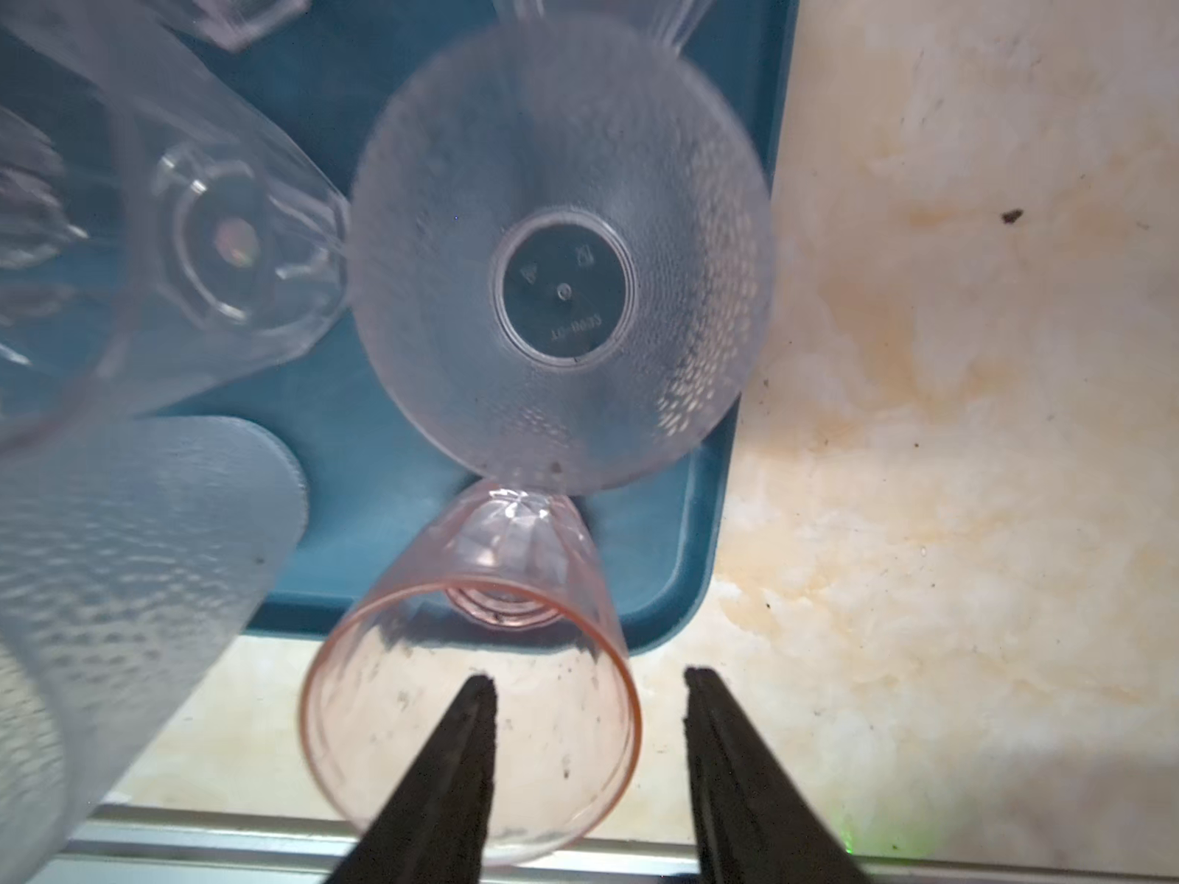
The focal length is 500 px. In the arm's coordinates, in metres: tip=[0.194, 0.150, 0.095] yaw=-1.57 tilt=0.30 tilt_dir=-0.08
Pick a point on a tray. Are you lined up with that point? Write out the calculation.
Tray: at (365, 520)
Spot straight below the gripper: (582, 549)
Error right in the picture: about -0.079 m
Error up in the picture: about 0.007 m
Picture right, in the arm's axes = (cos(yaw), sin(yaw)) = (cos(-1.57), sin(-1.57)) = (0.001, -1.000)
Picture up, in the arm's axes = (-sin(yaw), cos(yaw)) = (1.000, 0.001)
Move = error right * picture right + error up * picture up = -0.079 * (0.001, -1.000) + 0.007 * (1.000, 0.001) = (0.007, 0.079) m
Goal = tip + move = (0.194, 0.150) + (0.007, 0.079) = (0.201, 0.229) m
Distance to move = sqrt(0.007^2 + 0.079^2) = 0.079 m
Lined up (within 0.02 m)? 0.079 >= 0.02, so no
